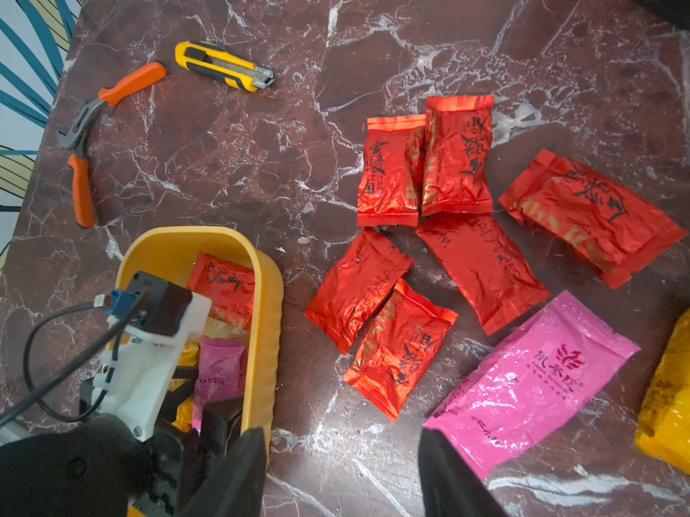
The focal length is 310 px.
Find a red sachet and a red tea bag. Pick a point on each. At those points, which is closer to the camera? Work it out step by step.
Red sachet: at (619, 230), depth ~ 21.1 cm
Red tea bag: at (400, 344), depth ~ 24.6 cm
Depths: 21.1 < 24.6
Closer: red sachet
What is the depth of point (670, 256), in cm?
22.3
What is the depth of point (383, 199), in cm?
27.3
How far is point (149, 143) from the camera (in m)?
0.409
